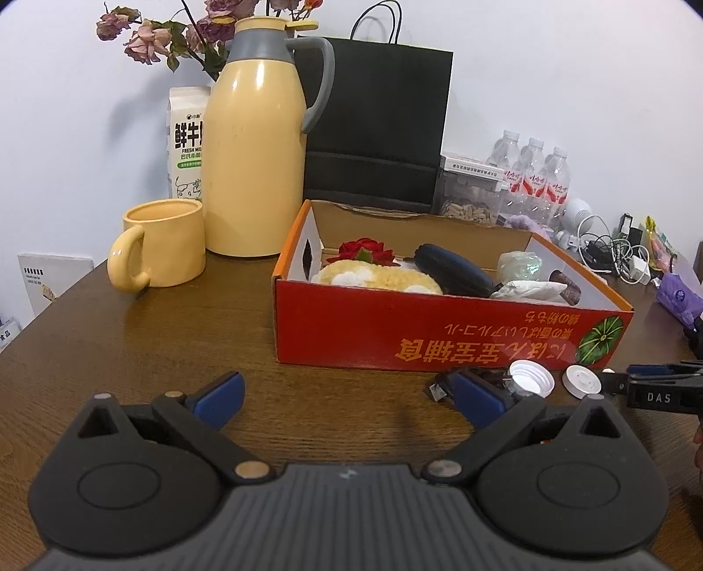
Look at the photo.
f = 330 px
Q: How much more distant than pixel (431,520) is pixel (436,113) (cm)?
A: It's 39.6 cm deeper.
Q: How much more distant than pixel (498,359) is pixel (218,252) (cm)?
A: It's 15.2 cm deeper.
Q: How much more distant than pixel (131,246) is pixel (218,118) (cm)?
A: It's 6.1 cm deeper.
